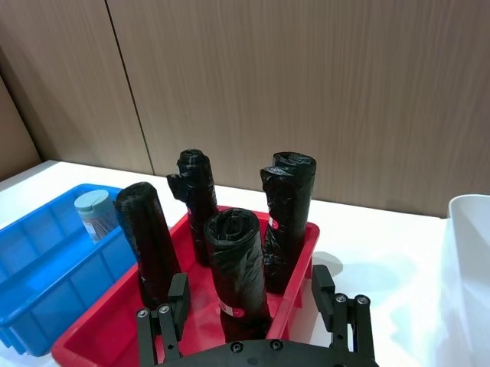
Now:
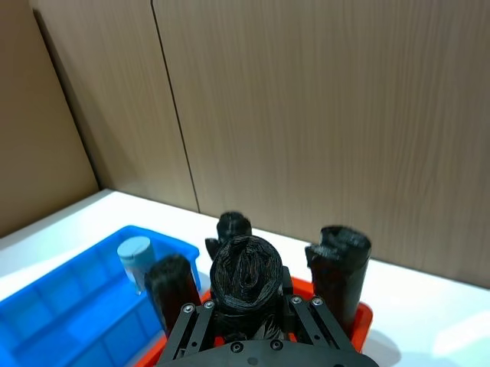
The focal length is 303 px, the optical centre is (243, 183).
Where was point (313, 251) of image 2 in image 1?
[267, 171]
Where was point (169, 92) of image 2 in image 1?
[117, 49]
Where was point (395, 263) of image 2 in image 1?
[337, 202]
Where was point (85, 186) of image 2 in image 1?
[25, 158]
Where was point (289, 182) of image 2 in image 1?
[241, 134]
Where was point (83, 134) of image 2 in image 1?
[19, 101]
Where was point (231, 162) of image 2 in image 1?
[184, 119]
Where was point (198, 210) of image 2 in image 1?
[153, 173]
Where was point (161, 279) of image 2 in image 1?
[129, 200]
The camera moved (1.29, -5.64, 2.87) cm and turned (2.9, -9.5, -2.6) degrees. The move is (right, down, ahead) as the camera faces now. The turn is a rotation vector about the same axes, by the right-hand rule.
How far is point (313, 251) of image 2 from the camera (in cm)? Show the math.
Match in image 1: (267, 171)
Lens distortion: small
With the camera's turn undone = (267, 171) rotated by (-2.9, 9.5, 2.6) degrees = (319, 189)
Parallax in y = 189 - 251 = -62 px
Pixels from centre = 189 - 183 = 6 px
Depth = (focal length * move down - pixels from centre * move ahead) / parallax = (303 * (-5.64) - 6 * 2.87) / (-62) = (-1708.92 - 17.22) / (-62) = -1726.14 / (-62) = 27.8 cm
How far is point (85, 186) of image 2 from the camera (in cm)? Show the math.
Match in image 1: (25, 158)
Lens distortion: small
With the camera's turn undone = (25, 158) rotated by (-2.9, 9.5, 2.6) degrees = (95, 167)
Parallax in y = 167 - 186 = -19 px
Pixels from centre = 167 - 183 = -16 px
Depth = (focal length * move down - pixels from centre * move ahead) / parallax = (303 * (-5.64) - (-16) * 2.87) / (-19) = (-1708.92 - (-45.92)) / (-19) = -1663 / (-19) = 87.5 cm
